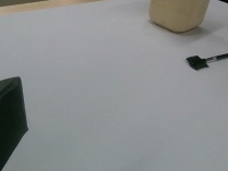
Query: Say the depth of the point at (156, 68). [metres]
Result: 0.308 metres
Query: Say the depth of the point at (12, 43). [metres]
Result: 0.323 metres
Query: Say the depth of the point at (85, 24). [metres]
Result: 0.399 metres
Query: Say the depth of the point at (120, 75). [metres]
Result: 0.287 metres
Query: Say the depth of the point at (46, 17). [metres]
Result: 0.404 metres
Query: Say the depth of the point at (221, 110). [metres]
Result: 0.254 metres
